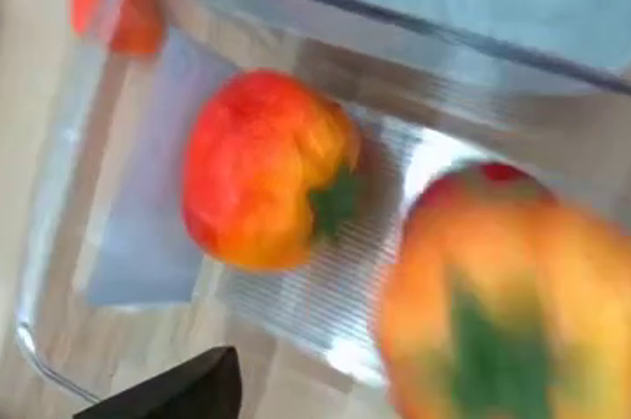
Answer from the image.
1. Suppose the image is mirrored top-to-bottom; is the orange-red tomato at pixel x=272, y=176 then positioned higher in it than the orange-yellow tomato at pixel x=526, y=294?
no
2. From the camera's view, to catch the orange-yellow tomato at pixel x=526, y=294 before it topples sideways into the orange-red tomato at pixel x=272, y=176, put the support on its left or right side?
left
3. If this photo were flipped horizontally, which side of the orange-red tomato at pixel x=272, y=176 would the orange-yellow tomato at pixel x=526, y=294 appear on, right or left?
left
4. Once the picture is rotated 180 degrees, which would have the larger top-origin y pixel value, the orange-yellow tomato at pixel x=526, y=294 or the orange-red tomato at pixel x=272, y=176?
the orange-red tomato
